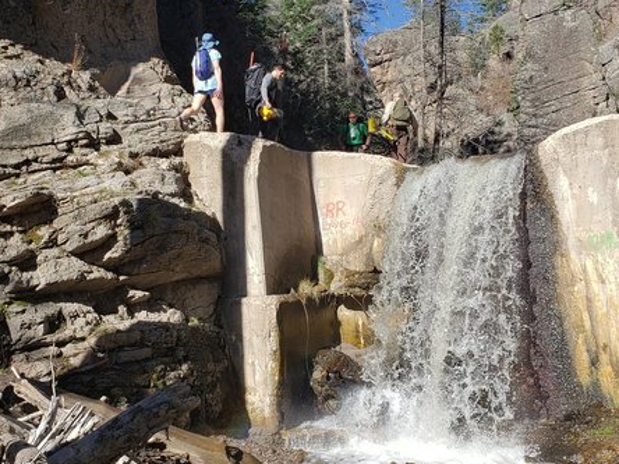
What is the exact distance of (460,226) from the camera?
961 cm

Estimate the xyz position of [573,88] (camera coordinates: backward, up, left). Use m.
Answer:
(-17.93, 3.22, -5.92)

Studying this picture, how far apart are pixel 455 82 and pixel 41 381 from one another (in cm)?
1626

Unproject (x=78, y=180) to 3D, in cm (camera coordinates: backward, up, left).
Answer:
(-857, 56, 250)

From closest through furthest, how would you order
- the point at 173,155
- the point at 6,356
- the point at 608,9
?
the point at 6,356, the point at 173,155, the point at 608,9

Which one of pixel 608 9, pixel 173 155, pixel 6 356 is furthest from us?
pixel 608 9

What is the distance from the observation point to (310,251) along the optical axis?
1025 cm

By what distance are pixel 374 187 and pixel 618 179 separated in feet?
10.1

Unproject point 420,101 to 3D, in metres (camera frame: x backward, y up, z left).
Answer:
(-21.04, 3.45, -2.92)

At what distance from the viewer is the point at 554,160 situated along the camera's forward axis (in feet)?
29.6

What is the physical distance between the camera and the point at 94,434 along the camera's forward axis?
4.31 metres

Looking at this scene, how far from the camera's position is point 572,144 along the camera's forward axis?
883 centimetres

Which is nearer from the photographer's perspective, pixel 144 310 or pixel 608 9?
pixel 144 310

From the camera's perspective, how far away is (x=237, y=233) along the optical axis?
30.1ft

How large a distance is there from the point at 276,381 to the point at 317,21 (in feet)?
39.8

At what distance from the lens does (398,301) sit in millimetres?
9628

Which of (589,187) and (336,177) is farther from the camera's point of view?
(336,177)

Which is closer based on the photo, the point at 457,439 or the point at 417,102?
the point at 457,439

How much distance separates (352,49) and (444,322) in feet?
34.1

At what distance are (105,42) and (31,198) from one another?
4.69 meters

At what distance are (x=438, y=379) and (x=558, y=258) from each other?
6.21ft

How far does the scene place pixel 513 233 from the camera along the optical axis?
9171mm

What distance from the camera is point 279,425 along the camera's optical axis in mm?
8671
